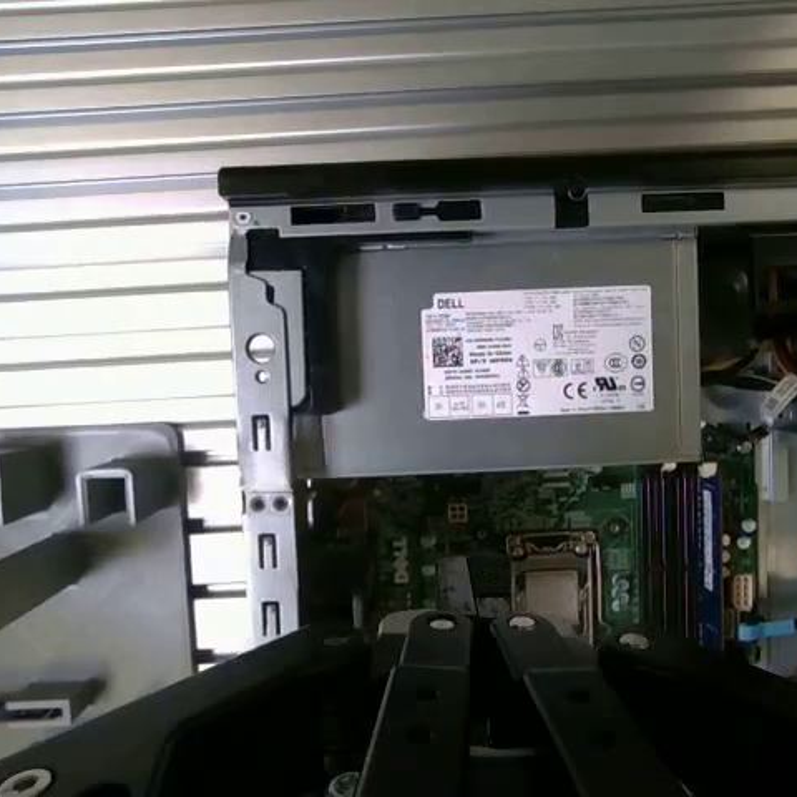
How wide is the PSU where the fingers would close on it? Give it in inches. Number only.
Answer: 3.0
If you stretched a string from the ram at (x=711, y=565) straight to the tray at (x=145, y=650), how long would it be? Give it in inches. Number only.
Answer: 12.7
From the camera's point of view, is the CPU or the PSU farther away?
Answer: CPU
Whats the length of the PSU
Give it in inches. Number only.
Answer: 4.8
